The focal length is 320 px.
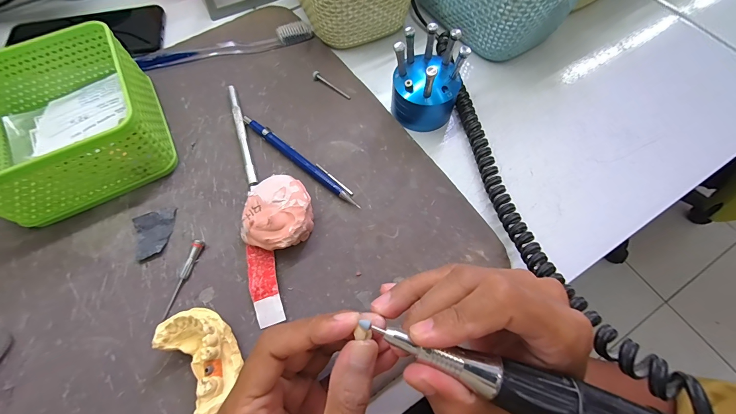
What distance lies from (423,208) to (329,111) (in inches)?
5.22

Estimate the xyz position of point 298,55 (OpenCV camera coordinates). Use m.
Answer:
(-0.073, -0.160, 0.333)

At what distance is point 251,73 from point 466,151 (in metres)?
0.229

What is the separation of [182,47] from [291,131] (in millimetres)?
166

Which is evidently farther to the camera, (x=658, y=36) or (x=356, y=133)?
(x=658, y=36)

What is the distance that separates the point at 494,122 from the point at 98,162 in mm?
327

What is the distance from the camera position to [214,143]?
0.288 metres

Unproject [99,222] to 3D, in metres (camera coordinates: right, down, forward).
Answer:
(-0.218, 0.013, 0.257)

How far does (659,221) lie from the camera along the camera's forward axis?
1.067m

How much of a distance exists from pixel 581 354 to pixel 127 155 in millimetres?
312

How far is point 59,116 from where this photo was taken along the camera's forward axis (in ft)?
0.865

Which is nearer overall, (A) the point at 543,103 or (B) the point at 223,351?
(B) the point at 223,351

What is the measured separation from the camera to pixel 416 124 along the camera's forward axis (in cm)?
28.8

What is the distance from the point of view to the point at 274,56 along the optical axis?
0.333 metres

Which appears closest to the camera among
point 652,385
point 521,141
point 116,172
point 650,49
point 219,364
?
point 652,385

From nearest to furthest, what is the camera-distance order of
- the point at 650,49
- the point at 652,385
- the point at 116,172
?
the point at 652,385
the point at 116,172
the point at 650,49

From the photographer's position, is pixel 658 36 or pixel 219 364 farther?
pixel 658 36

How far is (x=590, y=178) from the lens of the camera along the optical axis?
274mm

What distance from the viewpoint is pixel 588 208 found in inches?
10.36

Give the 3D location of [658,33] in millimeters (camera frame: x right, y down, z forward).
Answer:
(309, -184, 336)

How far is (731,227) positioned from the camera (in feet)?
3.302

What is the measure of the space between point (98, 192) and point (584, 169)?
40.7 centimetres

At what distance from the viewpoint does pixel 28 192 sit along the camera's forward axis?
8.82 inches
